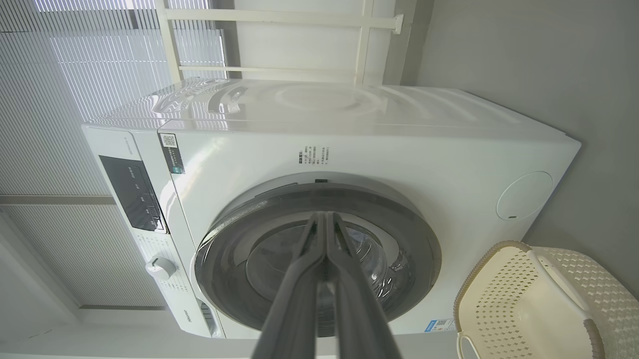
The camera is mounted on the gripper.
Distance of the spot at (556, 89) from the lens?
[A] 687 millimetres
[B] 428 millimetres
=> [B] 428 millimetres
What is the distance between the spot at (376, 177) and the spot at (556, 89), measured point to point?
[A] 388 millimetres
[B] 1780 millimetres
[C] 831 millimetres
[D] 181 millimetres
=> [A] 388 millimetres
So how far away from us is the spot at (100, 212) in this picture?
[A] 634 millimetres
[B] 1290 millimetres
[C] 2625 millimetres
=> [B] 1290 millimetres
